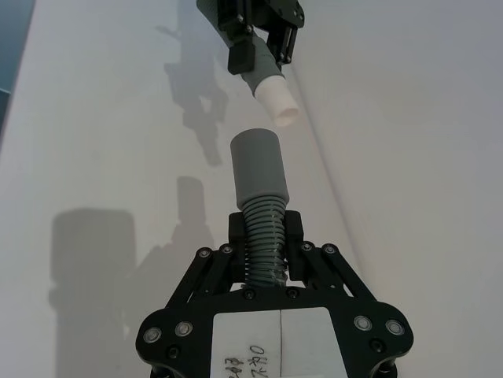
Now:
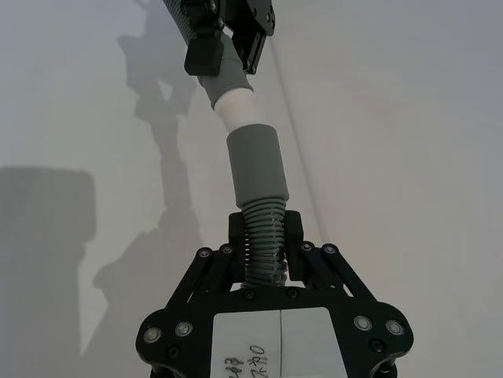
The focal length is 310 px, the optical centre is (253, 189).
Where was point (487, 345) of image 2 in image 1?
out of view
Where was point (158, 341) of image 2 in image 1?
on the gripper
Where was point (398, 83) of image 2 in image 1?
[417, 102]
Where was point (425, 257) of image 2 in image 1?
[466, 270]
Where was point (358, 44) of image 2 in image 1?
[375, 70]
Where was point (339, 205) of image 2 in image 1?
[371, 224]
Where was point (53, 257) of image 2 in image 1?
[113, 277]
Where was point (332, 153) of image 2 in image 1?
[360, 174]
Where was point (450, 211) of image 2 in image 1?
[487, 221]
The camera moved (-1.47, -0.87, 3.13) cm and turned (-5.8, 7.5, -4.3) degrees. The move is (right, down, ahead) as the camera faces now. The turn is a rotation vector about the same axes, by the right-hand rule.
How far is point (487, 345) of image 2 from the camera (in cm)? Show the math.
In image 1: out of view, so can't triangulate
Depth by eye ≈ 36.9 cm
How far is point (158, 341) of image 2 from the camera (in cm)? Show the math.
In image 1: it moves with the camera, so can't triangulate
Depth by eye ≈ 10.0 cm
